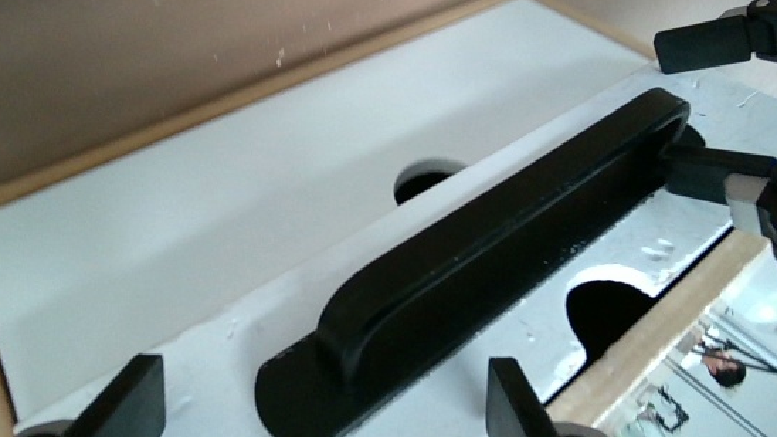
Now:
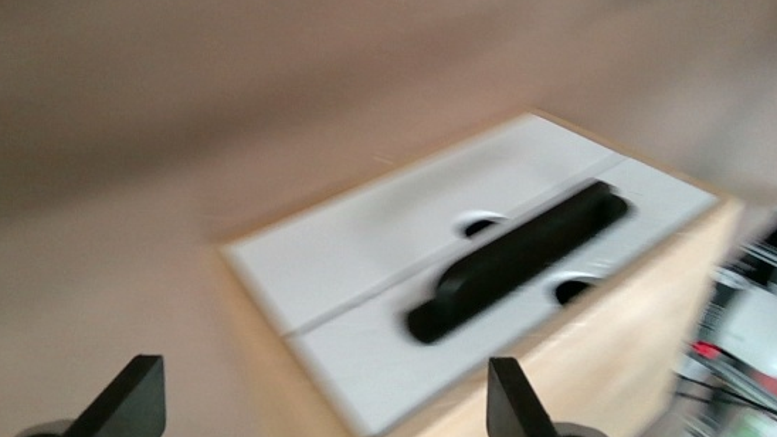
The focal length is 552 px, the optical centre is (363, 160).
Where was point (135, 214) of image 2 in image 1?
out of view
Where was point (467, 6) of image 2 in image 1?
out of view
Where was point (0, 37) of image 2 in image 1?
out of view
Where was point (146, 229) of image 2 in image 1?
out of view
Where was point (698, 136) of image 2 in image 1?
hidden
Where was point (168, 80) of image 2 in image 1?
out of view
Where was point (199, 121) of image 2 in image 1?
out of view
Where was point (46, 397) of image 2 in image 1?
out of view
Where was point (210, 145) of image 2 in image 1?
out of view
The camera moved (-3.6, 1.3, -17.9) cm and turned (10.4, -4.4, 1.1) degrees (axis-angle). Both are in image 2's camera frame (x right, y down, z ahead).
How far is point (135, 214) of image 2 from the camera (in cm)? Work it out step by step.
Same point in image 1: out of view, so can't triangulate
Depth ≈ 35.8 cm
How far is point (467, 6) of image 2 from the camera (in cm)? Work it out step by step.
Same point in image 1: out of view, so can't triangulate
Depth ≈ 45.2 cm
